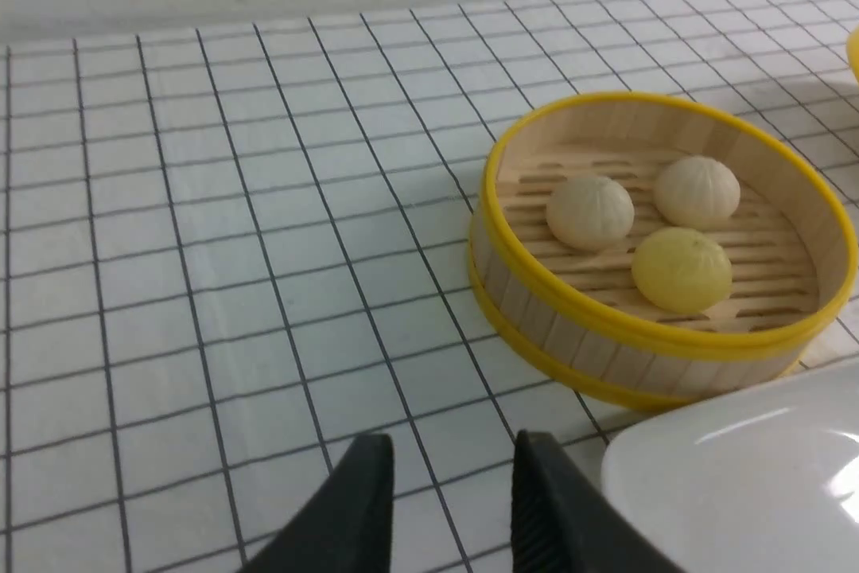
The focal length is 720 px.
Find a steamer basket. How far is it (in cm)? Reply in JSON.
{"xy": [650, 359], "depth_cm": 37.2}
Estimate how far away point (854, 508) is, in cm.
36.5
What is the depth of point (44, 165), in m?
0.491
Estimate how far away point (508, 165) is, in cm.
46.6
